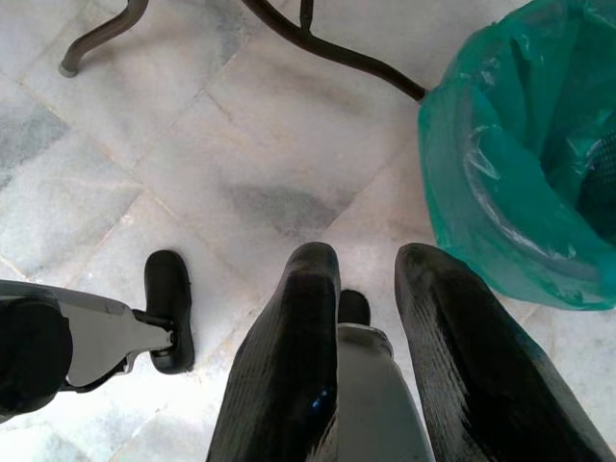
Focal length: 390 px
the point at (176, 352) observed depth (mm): 582
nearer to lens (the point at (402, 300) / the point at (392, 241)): point at (402, 300)
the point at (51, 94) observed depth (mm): 665
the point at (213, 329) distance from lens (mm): 619
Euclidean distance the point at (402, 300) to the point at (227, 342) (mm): 566
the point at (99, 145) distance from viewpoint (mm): 651
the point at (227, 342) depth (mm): 616
